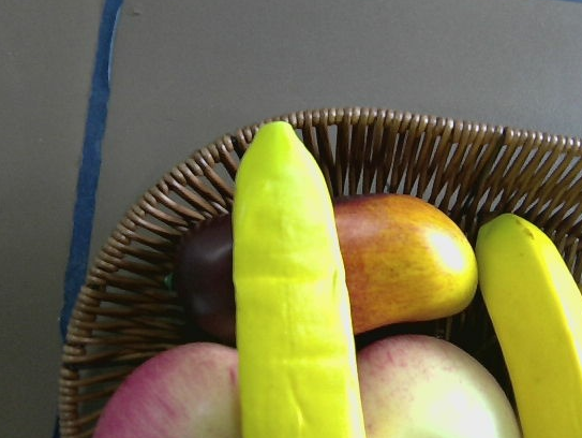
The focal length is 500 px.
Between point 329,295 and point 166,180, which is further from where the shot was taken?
point 166,180
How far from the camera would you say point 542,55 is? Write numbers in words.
ten inches
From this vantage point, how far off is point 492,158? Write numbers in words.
eight inches
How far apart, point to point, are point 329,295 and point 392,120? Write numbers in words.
three inches
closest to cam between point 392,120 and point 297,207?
point 297,207
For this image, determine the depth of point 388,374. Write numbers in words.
seven inches
